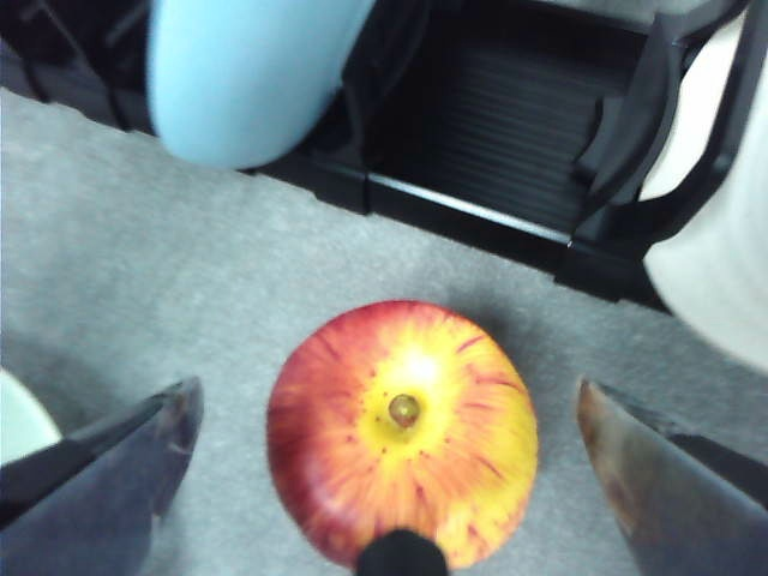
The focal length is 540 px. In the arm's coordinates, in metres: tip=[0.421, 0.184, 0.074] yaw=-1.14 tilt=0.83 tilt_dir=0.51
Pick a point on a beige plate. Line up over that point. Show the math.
Beige plate: pixel (720, 264)
Where the gripper would land: (393, 390)
Offset right in the image ≈ 0.090 m
Offset up in the image ≈ 0.038 m
Image right, in the arm's axes = (cos(yaw), sin(yaw)) = (cos(-1.14), sin(-1.14)) = (0.418, -0.909)
Image up, in the arm's axes = (-sin(yaw), cos(yaw)) = (0.909, 0.418)
Move = offset right × image right + offset up × image up = 0.090 × (0.418, -0.909) + 0.038 × (0.909, 0.418) = (0.072, -0.066) m
Goal = tip + move = (0.421, 0.184) + (0.072, -0.066) = (0.493, 0.118) m
Distance to move = √(0.072² + (-0.066)²) = 0.098 m
Lined up to begin with (within 0.02 m)? 0.098 ≥ 0.02, so no
